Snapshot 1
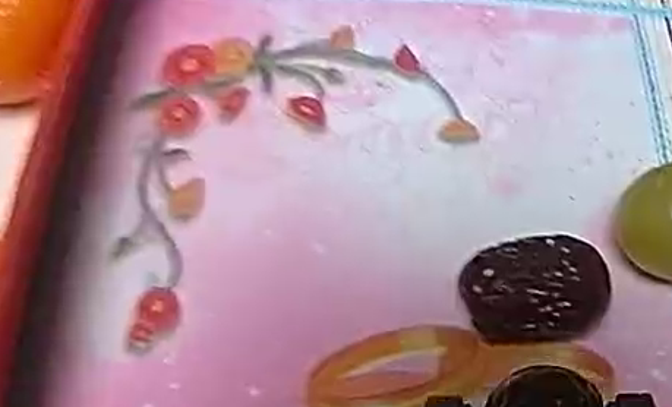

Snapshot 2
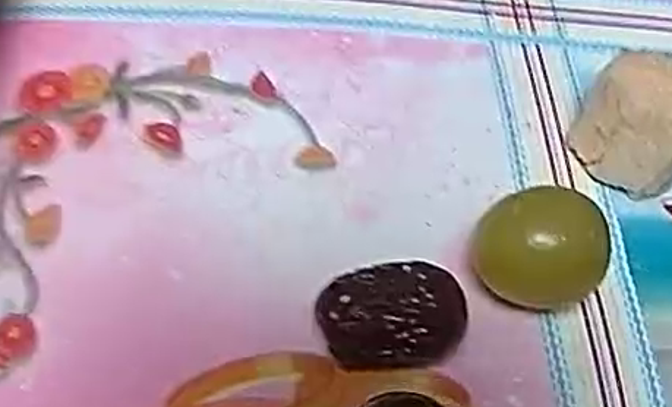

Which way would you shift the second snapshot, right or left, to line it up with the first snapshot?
right

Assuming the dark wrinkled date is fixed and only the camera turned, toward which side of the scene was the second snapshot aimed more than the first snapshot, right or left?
right

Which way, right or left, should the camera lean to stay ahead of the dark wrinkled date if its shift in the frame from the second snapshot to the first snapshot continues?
right

